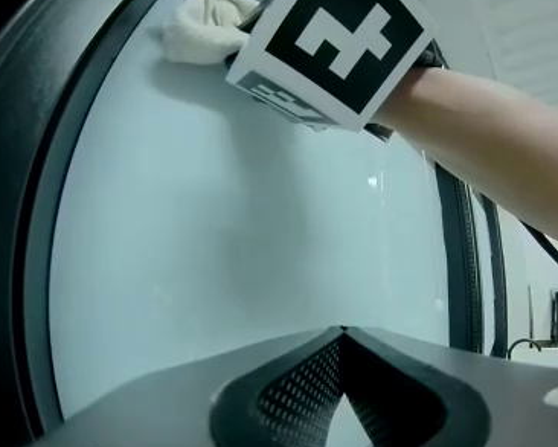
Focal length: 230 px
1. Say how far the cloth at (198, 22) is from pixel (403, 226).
45.4 centimeters
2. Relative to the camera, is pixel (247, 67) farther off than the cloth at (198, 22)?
Nope
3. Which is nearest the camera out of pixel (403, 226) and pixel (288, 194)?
Pixel (288, 194)
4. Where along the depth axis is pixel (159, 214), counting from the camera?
18.3 centimeters
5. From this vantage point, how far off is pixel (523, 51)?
85.5 centimeters
